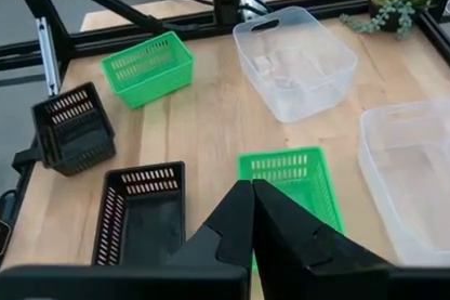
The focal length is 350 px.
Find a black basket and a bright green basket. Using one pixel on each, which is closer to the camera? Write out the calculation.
Black basket: pixel (141, 229), depth ≈ 47.4 cm
Bright green basket: pixel (147, 67), depth ≈ 68.6 cm
Depths: 47.4 < 68.6
Closer: black basket
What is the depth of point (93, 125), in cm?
61.5
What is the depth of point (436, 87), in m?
0.556
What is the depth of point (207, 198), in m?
0.492
